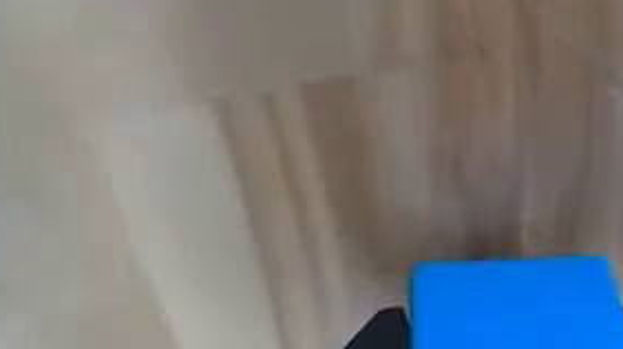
The Euclidean distance from the surface at (93, 328) to the surface at (1, 168) measures 1 in.
In this image, the depth of the surface at (1, 168) is roughly 4 in.
In camera coordinates, the surface at (427, 9) has a depth of 4 in.
Seen from the camera, the surface at (447, 279) lies at a depth of 4 in.
As the crow flies, the surface at (427, 9) to the surface at (336, 281) is 2 in.
Along the camera's viewing axis, the surface at (308, 332) is 5 in out.
The distance from the camera to the surface at (336, 281) is 4 in.
Measured from the camera, the surface at (93, 328) is 5 in away.
